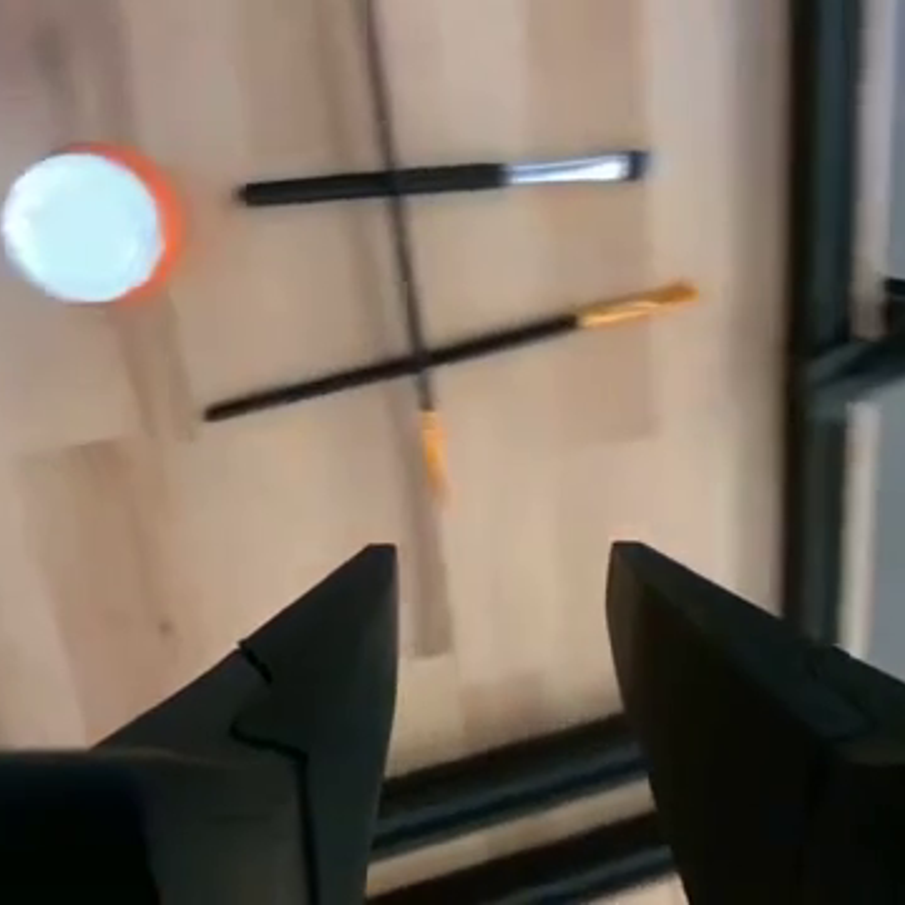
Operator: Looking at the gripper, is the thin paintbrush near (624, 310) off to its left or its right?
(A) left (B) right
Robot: (B) right
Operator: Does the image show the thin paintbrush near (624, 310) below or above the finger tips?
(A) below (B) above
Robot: (B) above
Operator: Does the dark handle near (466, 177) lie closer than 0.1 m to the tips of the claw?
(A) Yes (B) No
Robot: (B) No
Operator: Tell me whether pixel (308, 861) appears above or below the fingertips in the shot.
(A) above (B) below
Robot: (B) below
